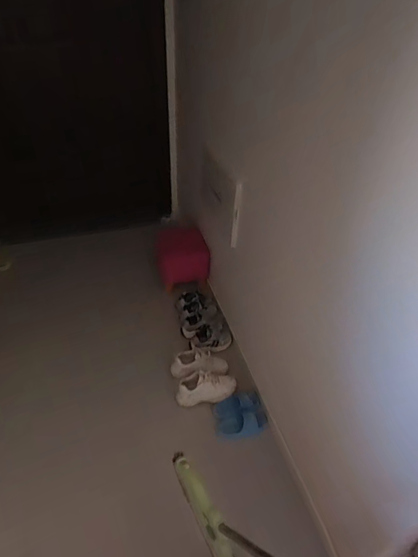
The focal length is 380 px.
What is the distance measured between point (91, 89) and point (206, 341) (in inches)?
53.18

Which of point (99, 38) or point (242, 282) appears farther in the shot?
point (99, 38)

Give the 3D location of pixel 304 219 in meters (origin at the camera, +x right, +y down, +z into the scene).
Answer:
(0.303, -0.188, 1.195)

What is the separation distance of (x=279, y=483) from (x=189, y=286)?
3.019ft

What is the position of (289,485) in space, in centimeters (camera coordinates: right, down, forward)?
(27.0, 69.9, 127.1)

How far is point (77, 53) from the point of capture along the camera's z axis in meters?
1.759

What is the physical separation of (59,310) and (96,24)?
132.5cm

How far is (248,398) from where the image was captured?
1.400 m

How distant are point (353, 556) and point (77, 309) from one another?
147.9 centimetres

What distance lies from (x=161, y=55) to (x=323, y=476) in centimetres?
183.5

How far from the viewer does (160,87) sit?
1826 mm

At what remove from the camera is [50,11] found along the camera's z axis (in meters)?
1.646

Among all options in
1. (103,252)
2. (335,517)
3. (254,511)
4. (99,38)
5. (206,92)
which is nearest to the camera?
(335,517)

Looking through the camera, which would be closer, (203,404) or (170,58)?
(203,404)

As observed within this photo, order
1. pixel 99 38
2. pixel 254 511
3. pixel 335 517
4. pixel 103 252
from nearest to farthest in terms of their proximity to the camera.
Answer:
pixel 335 517, pixel 254 511, pixel 99 38, pixel 103 252

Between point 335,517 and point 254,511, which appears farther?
point 254,511

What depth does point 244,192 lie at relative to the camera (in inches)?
52.14

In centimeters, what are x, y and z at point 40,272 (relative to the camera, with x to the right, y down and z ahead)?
(-85.7, -3.3, 192.2)

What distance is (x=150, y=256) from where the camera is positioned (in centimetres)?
202.9

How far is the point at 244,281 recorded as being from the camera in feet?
4.797

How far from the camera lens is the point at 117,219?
2159mm

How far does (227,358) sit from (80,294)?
2.764 feet

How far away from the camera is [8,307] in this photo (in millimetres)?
1763
